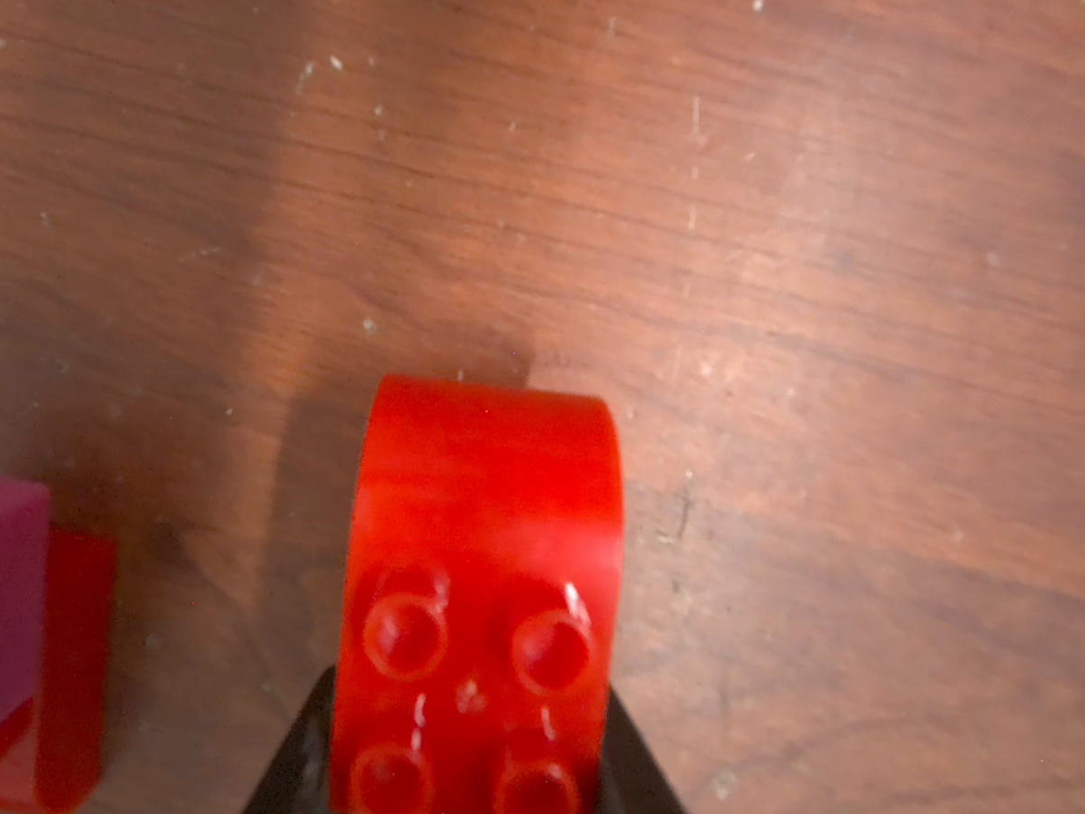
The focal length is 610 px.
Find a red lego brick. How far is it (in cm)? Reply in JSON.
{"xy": [469, 626], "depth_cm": 6.9}
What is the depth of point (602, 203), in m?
0.11
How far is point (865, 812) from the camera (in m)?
0.12
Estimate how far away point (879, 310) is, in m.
0.11
